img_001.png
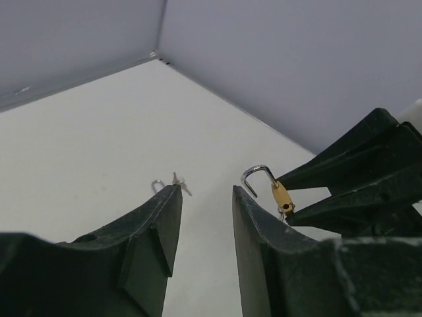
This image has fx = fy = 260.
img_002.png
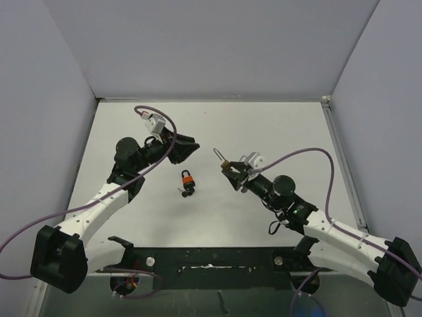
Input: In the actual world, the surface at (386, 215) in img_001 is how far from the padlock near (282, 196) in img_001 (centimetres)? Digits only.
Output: 9.3
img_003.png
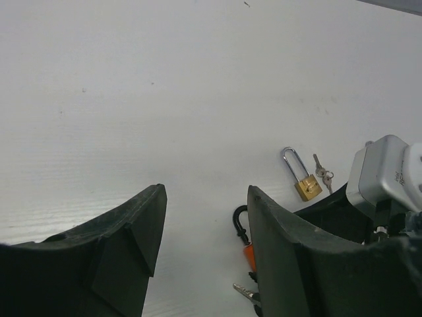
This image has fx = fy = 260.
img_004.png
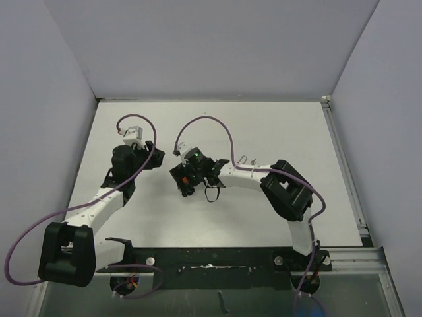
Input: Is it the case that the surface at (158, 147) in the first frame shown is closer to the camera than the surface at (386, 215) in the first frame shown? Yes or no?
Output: no
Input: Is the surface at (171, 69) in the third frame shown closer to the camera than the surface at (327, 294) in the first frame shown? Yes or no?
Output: no
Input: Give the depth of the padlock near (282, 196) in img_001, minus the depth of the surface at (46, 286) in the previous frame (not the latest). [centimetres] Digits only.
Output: 18.3
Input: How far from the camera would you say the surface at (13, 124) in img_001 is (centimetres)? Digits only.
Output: 47.8
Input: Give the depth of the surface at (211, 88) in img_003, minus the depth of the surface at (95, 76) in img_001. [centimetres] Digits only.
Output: -32.9
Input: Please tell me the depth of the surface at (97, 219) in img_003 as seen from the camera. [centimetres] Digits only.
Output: 9.2
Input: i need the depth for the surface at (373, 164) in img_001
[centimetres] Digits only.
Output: 24.5
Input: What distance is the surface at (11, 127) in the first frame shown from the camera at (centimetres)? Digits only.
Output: 47.3
